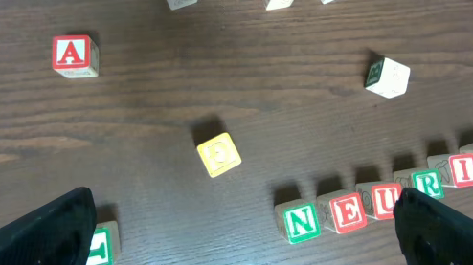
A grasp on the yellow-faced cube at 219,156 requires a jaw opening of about 3.0 centimeters.
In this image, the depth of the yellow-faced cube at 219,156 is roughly 27.0 centimeters.
